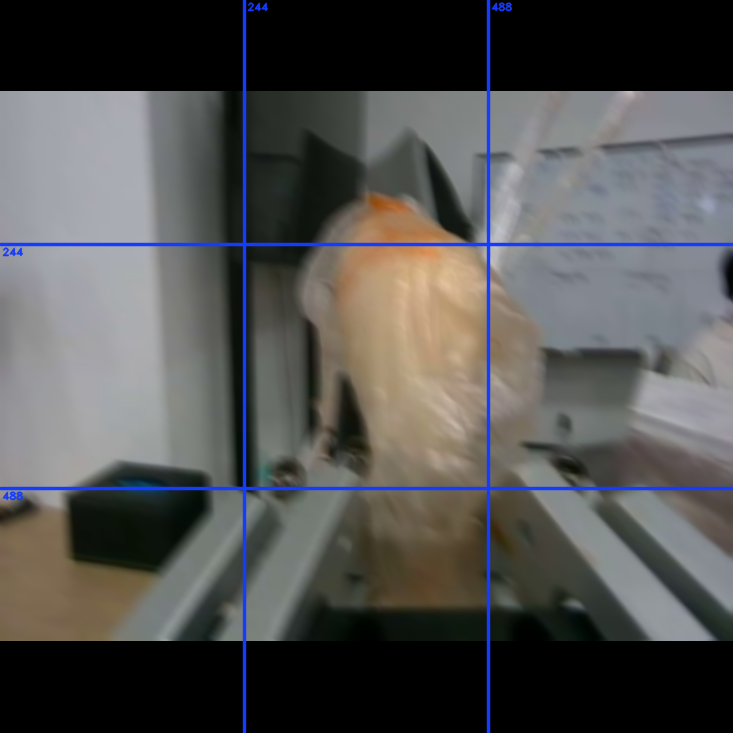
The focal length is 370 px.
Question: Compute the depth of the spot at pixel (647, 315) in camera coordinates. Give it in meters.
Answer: around 2.40 m

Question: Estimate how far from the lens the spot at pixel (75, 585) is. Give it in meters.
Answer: around 0.60 m

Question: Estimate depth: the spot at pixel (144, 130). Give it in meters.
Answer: around 0.66 m

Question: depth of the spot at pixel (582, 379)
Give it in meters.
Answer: around 2.61 m

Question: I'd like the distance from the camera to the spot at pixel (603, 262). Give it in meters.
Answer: around 2.39 m

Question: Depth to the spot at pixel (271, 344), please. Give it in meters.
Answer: around 1.11 m

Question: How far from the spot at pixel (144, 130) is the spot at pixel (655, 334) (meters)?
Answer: around 2.89 m

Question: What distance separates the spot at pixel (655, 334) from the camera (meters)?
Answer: around 2.40 m

